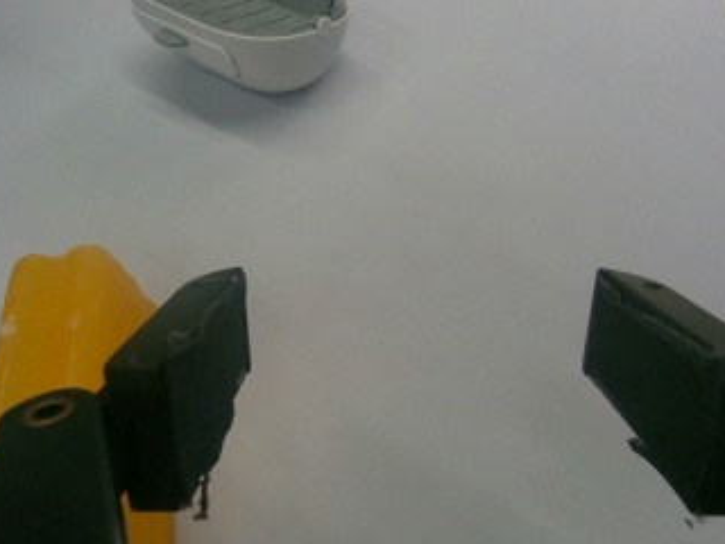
can see the soap dish: YES.
